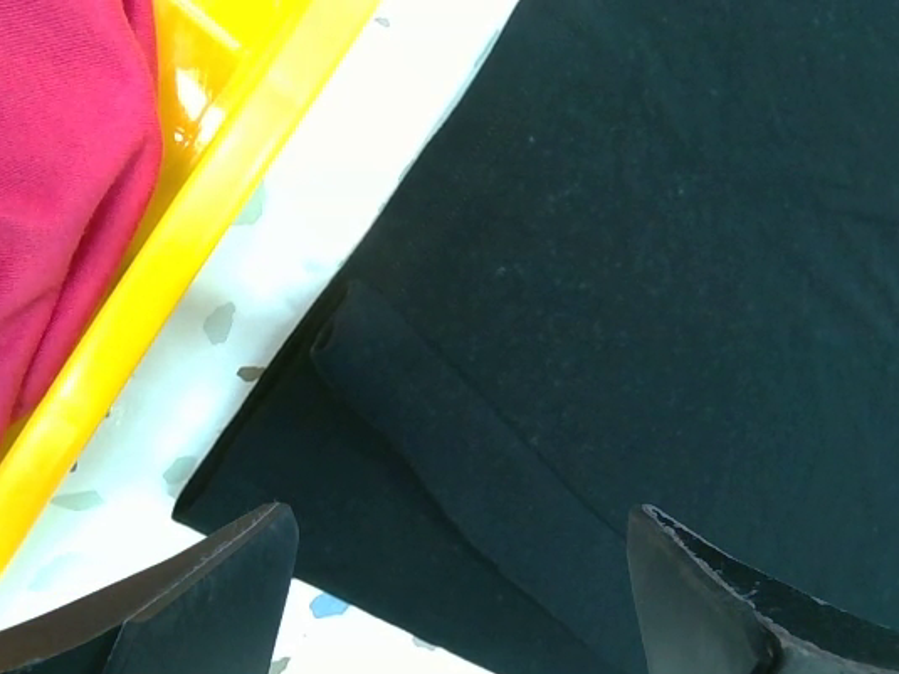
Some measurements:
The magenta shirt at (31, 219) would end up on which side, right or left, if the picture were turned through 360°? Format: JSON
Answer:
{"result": "left"}
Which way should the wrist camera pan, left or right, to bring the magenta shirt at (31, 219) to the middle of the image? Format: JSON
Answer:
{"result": "left"}
